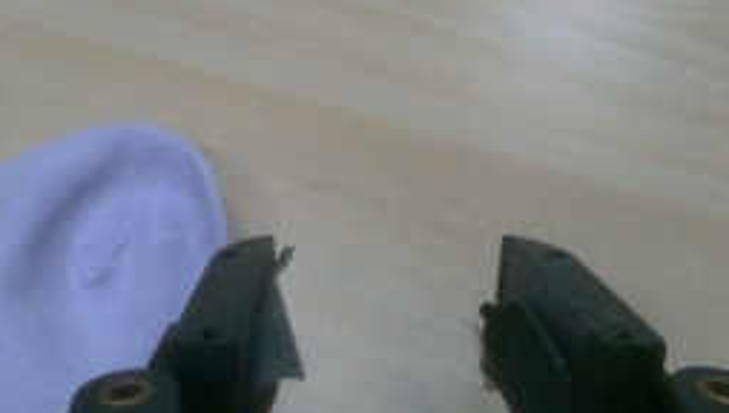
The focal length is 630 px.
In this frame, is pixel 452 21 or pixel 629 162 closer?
pixel 629 162

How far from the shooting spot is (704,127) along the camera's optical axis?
0.531ft

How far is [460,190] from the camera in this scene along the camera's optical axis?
6.14 inches

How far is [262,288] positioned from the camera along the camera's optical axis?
8.8 centimetres

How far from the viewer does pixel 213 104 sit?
180 millimetres

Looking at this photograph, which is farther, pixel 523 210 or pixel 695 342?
pixel 523 210

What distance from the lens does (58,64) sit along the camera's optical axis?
19.6cm

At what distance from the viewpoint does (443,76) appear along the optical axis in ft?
0.587

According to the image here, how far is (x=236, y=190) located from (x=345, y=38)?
2.43 inches

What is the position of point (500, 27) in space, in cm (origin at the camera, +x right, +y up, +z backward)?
(4.0, 5.2, -18.9)

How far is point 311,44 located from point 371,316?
9.3 cm

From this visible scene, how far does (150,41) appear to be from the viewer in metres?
0.198

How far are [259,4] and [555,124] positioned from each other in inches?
4.01

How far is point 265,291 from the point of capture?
3.56 inches

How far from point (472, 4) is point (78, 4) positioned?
0.133 metres

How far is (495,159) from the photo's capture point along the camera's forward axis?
0.527 ft

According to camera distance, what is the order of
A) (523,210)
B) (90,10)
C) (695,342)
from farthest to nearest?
(90,10) > (523,210) > (695,342)

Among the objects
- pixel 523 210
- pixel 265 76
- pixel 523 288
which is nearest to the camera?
pixel 523 288

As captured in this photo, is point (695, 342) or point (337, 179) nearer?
point (695, 342)

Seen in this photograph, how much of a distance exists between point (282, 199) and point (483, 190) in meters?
0.050

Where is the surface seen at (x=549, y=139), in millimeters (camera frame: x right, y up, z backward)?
(47, 17, -163)

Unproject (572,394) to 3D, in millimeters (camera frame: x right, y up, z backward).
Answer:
(25, -23, -75)

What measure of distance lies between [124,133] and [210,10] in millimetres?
59
